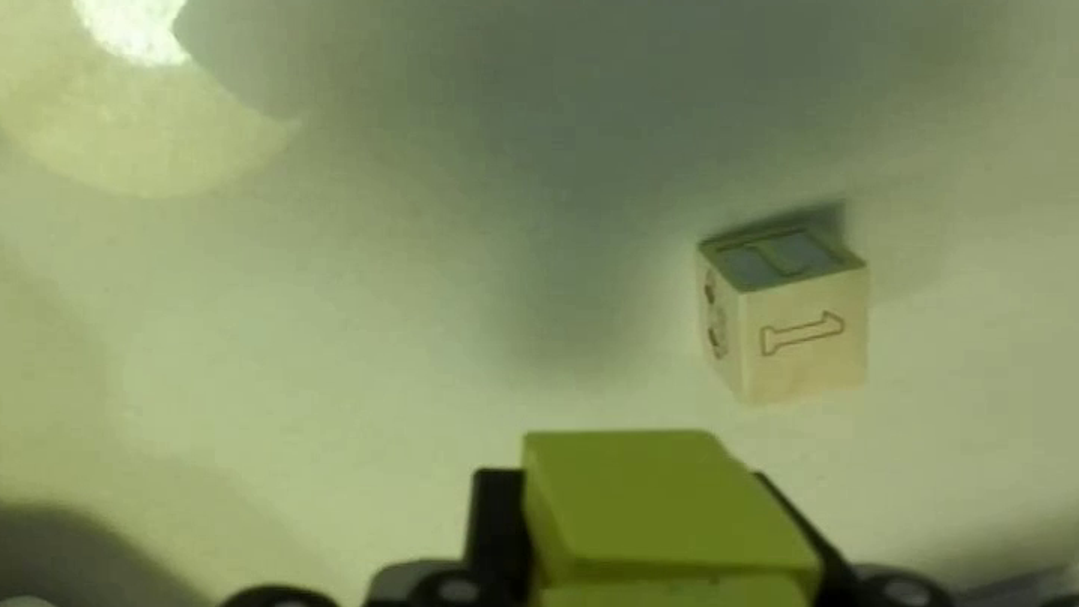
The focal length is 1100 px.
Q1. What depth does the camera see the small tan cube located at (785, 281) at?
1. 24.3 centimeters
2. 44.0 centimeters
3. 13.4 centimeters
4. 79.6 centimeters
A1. 1

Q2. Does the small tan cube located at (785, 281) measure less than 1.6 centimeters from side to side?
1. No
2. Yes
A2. 1

